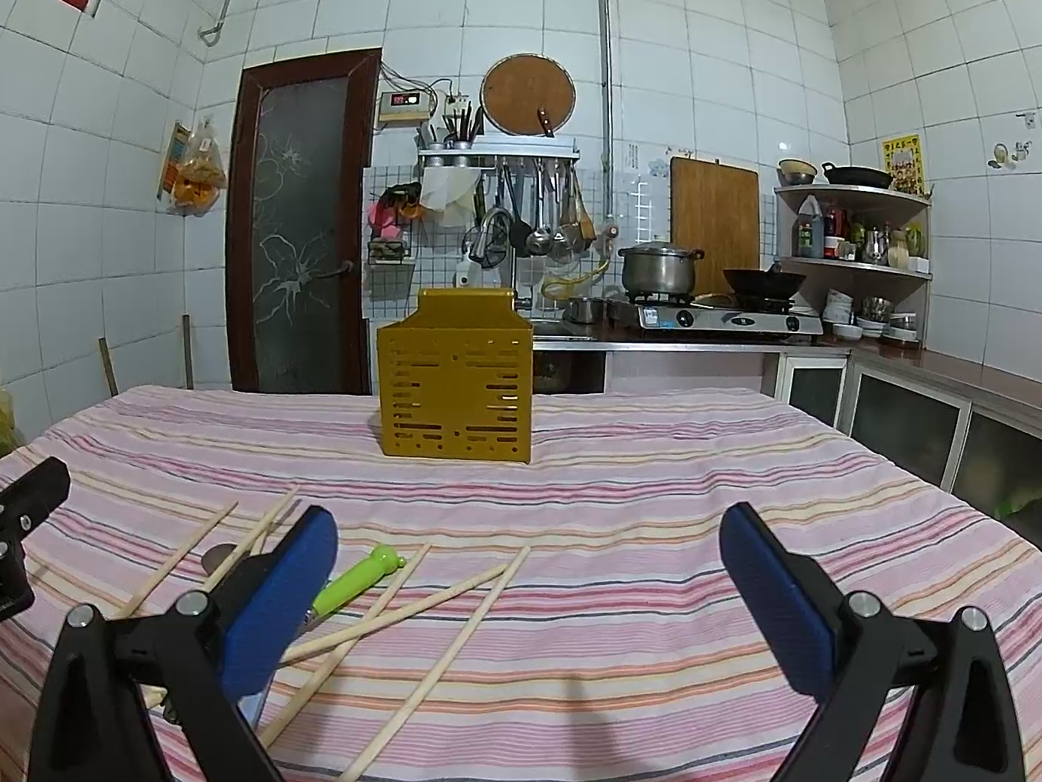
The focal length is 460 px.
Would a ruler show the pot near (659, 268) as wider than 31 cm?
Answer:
nope
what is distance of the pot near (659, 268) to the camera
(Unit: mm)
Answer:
Its depth is about 1388 mm.
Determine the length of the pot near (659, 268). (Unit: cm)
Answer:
Estimated 23.4 cm.
